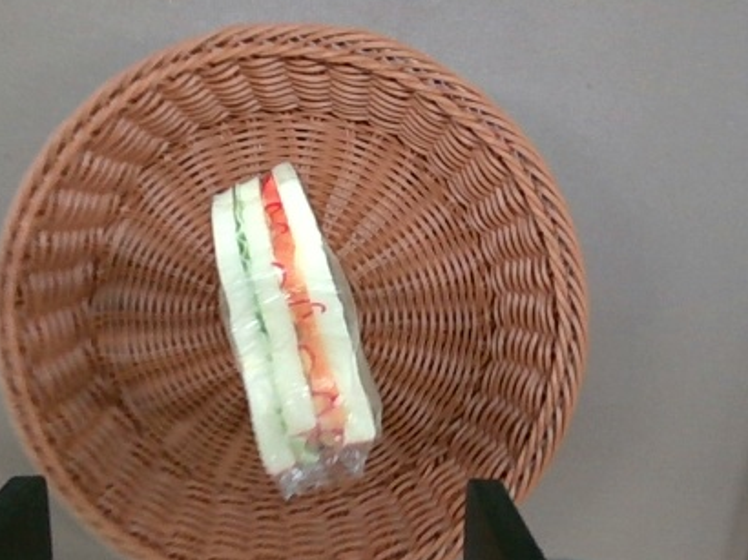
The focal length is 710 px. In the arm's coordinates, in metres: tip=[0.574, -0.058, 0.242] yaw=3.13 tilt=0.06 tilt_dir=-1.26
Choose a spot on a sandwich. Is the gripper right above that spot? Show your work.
Sandwich: pixel (289, 327)
Where the gripper would land: (290, 356)
Gap right in the picture: about -0.001 m
Gap up in the picture: about 0.011 m
Picture right, in the arm's axes = (cos(yaw), sin(yaw)) = (cos(3.13), sin(3.13)) = (-1.000, 0.012)
Picture up, in the arm's axes = (-sin(yaw), cos(yaw)) = (-0.012, -1.000)
Move = gap right * picture right + gap up * picture up = -0.001 * (-1.000, 0.012) + 0.011 * (-0.012, -1.000) = (0.001, -0.011) m
Goal = tip + move = (0.574, -0.058) + (0.001, -0.011) = (0.575, -0.069) m
Distance to move = sqrt(0.001^2 + (-0.011)^2) = 0.011 m
Lined up (within 0.02 m)? 0.011 < 0.02, so yes
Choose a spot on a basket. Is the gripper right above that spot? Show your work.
Basket: pixel (457, 217)
Where the gripper would land: (290, 356)
Gap right in the picture: about 0.085 m
Gap up in the picture: about 0.053 m
Picture right, in the arm's axes = (cos(yaw), sin(yaw)) = (cos(3.13), sin(3.13)) = (-1.000, 0.012)
Picture up, in the arm's axes = (-sin(yaw), cos(yaw)) = (-0.012, -1.000)
Move = gap right * picture right + gap up * picture up = 0.085 * (-1.000, 0.012) + 0.053 * (-0.012, -1.000) = (-0.086, -0.052) m
Goal = tip + move = (0.574, -0.058) + (-0.086, -0.052) = (0.488, -0.110) m
Distance to move = sqrt((-0.086)^2 + (-0.052)^2) = 0.100 m
Lined up (within 0.02 m)? 0.100 >= 0.02, so no
